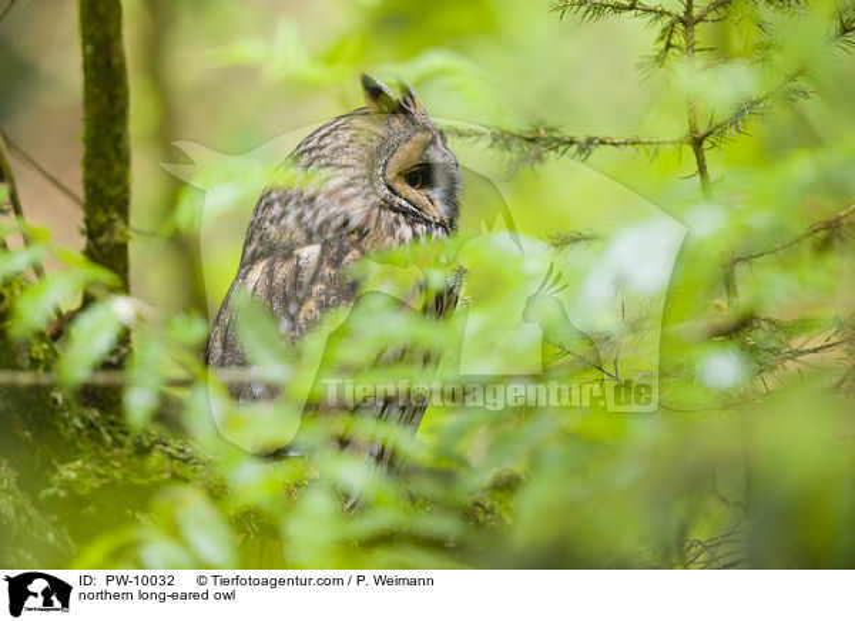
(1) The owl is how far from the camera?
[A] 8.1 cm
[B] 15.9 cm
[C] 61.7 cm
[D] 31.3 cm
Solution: [C] 61.7 cm
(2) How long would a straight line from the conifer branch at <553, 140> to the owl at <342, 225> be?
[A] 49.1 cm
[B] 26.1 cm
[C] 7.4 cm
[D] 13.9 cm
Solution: [D] 13.9 cm
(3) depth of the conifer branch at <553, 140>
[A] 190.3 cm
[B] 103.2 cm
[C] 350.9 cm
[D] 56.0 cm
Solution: [D] 56.0 cm
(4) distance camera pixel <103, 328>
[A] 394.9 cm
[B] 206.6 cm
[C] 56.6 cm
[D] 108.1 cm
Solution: [C] 56.6 cm
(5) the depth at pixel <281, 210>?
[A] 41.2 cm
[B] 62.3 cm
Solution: [B] 62.3 cm
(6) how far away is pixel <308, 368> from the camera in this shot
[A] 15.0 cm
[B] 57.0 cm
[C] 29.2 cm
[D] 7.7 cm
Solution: [B] 57.0 cm
